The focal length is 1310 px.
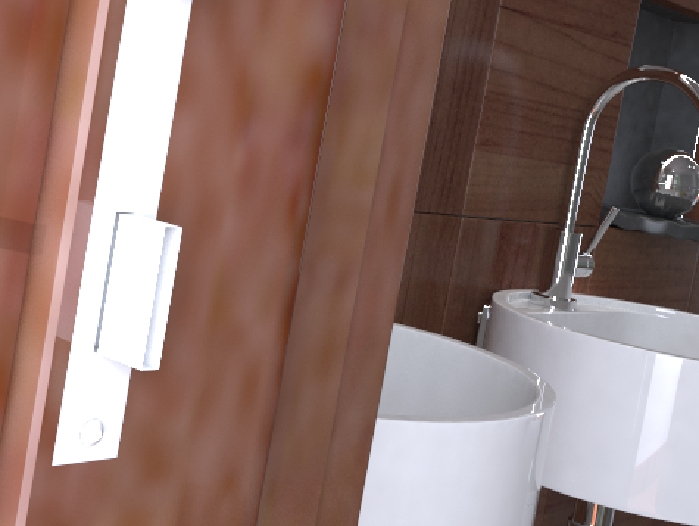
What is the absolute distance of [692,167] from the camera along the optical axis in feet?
5.93

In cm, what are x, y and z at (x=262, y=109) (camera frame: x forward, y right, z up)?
(26, -2, 3)

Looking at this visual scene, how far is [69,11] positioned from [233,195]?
5cm

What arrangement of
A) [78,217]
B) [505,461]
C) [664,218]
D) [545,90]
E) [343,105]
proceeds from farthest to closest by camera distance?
[664,218], [545,90], [505,461], [343,105], [78,217]

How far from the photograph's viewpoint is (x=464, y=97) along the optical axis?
1.46 m

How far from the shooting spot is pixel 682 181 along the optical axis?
1.80 m

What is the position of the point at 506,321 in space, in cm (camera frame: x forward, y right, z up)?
(144, 17, -6)

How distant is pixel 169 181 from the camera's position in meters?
0.25

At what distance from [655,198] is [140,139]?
1637 mm

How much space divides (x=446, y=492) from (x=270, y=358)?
60 centimetres

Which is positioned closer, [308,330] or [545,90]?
[308,330]

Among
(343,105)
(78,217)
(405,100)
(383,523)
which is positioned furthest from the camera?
(383,523)

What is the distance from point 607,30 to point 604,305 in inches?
14.1

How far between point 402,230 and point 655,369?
1003 millimetres

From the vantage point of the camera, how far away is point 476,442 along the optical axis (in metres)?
0.87

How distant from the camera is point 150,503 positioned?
0.26 metres

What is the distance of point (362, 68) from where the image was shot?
32cm

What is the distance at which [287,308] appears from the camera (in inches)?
11.0

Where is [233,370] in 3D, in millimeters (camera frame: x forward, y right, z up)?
(272, -24, -22)

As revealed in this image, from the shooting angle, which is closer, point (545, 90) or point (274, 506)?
point (274, 506)

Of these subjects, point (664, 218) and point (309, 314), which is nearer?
point (309, 314)

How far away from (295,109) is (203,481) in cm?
8

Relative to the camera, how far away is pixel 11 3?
227 millimetres
